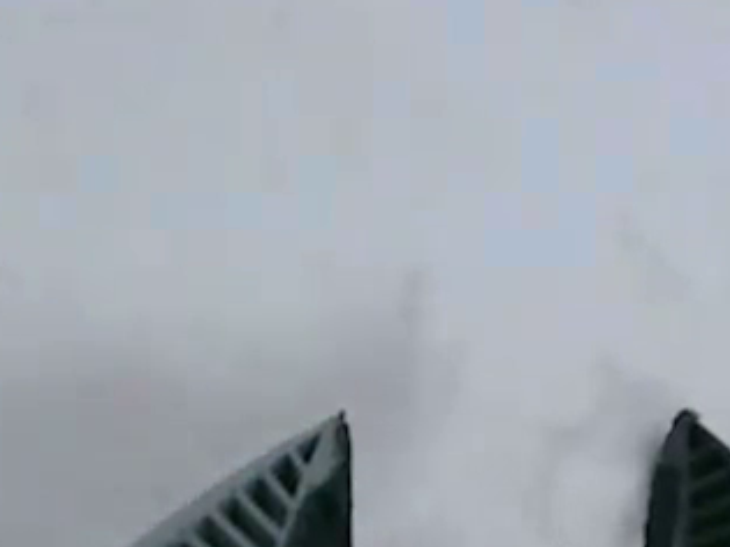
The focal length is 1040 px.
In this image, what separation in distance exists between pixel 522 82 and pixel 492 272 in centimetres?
3.3

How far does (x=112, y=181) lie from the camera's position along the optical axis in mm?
162

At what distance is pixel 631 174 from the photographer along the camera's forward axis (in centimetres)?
16.9

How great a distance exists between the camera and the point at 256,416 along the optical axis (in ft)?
0.511

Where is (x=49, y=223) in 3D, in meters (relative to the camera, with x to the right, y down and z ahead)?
(-0.047, -0.007, 0.160)

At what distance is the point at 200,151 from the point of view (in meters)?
0.164

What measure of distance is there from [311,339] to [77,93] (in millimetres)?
53

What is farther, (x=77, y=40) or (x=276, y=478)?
(x=77, y=40)

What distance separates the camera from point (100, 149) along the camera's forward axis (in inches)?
6.42

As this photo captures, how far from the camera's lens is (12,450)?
152mm

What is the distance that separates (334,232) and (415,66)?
0.103 ft

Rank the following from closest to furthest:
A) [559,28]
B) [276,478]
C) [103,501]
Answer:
[276,478] < [103,501] < [559,28]

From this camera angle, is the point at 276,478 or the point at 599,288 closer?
the point at 276,478

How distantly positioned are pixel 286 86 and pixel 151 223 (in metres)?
0.031

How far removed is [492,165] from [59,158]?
67mm

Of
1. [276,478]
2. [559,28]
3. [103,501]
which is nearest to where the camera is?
[276,478]

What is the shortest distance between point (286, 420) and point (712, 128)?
0.085m

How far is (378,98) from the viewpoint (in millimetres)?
169

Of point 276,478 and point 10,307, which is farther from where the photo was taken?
point 10,307

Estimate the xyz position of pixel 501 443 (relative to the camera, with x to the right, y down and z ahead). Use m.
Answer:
(0.021, 0.026, 0.158)

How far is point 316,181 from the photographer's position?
165 millimetres

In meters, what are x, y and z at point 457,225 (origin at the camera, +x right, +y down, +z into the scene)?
(0.015, -0.008, 0.165)

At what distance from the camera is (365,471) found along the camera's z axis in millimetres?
155
